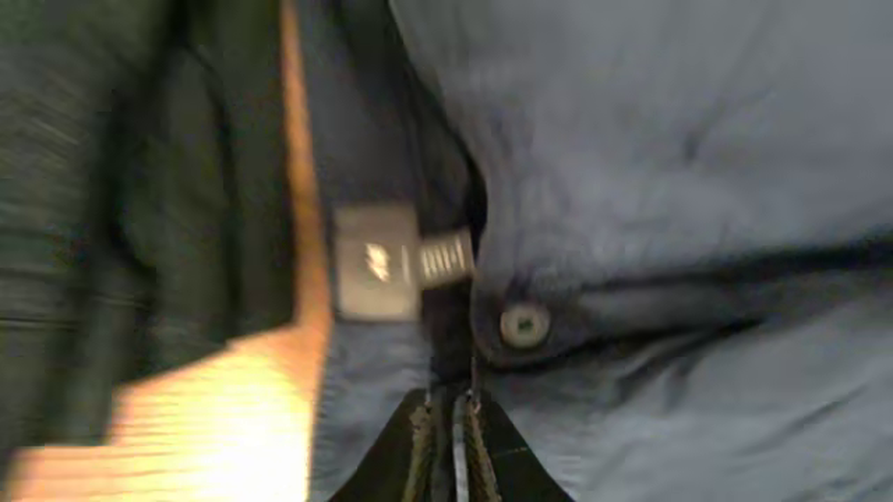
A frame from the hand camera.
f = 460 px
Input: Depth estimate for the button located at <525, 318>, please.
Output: approximately 17 cm
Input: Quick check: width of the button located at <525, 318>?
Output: approximately 2 cm
